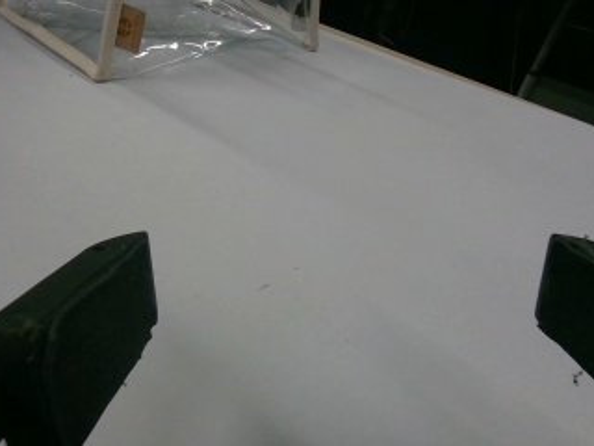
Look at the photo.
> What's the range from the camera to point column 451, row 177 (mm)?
I'd estimate 278 millimetres.
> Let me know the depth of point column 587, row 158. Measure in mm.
Close to 339 millimetres.
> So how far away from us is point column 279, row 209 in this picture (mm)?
Its depth is about 223 millimetres.
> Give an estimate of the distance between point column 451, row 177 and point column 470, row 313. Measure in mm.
Looks like 124 millimetres.
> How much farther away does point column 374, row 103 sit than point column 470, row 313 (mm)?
Approximately 185 millimetres.
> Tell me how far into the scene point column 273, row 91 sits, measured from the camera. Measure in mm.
It's about 352 millimetres away.
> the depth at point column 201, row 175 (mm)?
238 millimetres, roughly.
